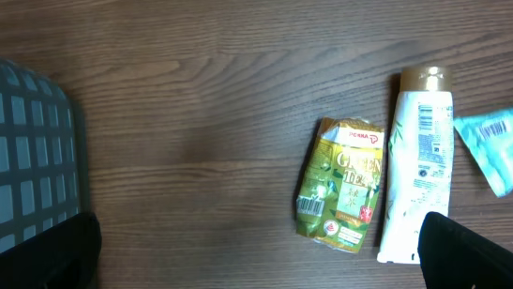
Euclidean distance to the white tube from fingertips (centimetres): 26.9
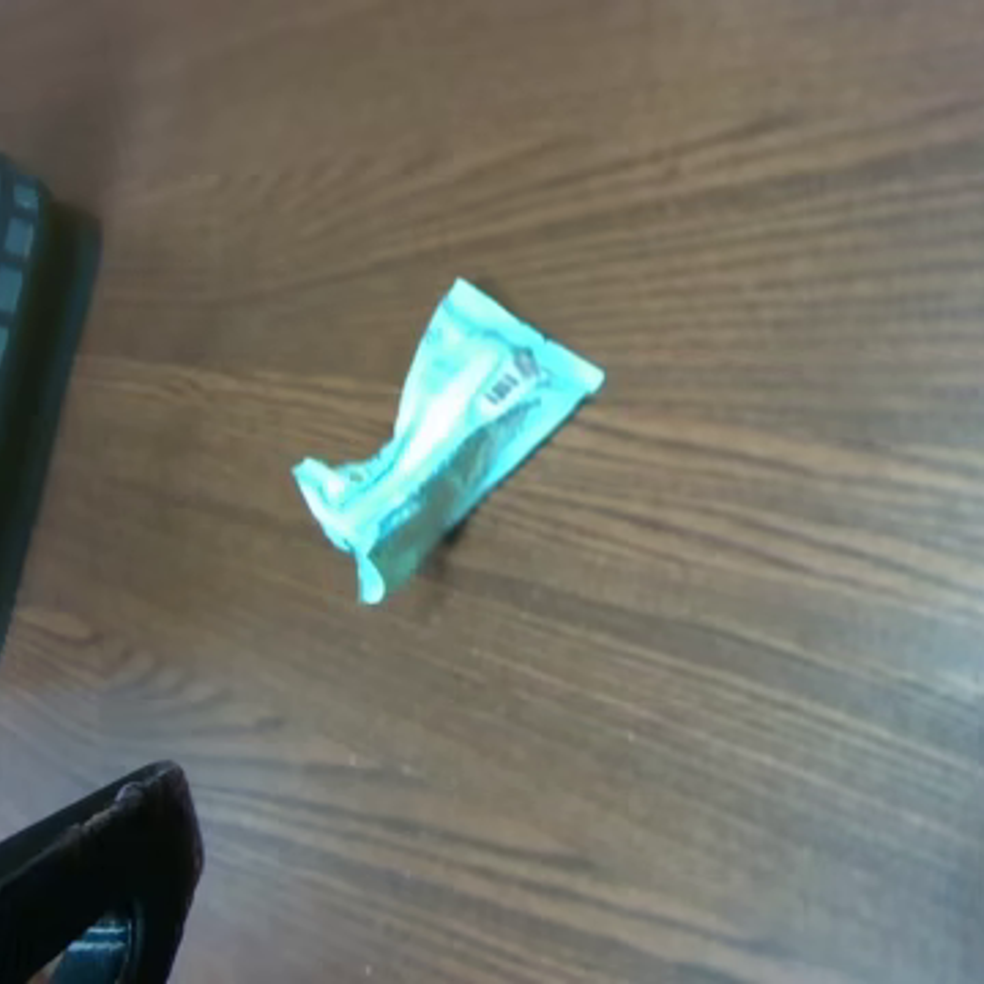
Euclidean distance to the green packet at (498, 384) from fingertips (centimetres): 26.5
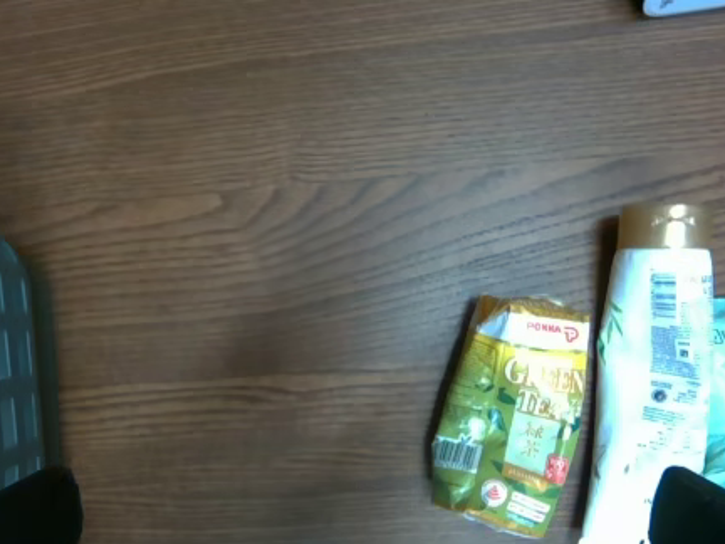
Euclidean distance to the green packet at (505, 442) from fingertips (centimetres): 23.6
